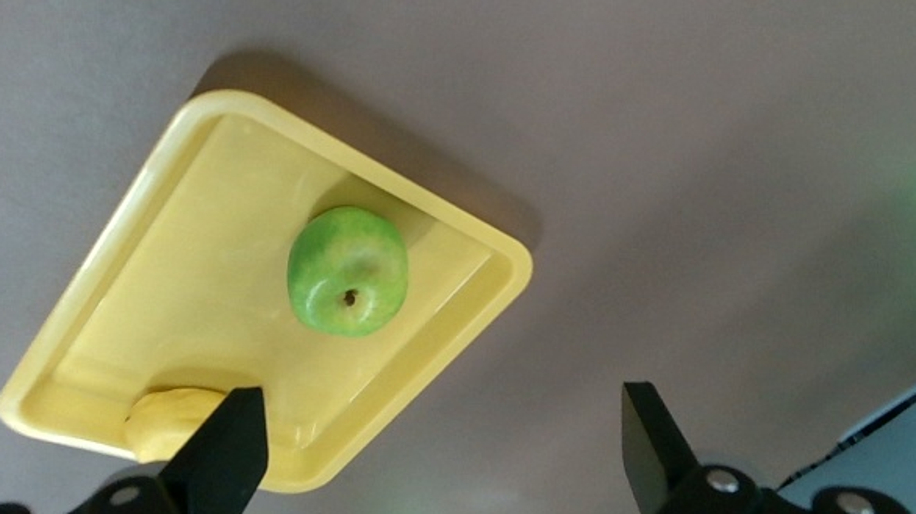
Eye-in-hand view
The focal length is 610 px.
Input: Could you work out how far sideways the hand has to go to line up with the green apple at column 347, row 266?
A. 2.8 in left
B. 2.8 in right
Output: A
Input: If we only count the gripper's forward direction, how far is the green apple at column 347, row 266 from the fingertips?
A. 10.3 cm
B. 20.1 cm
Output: B
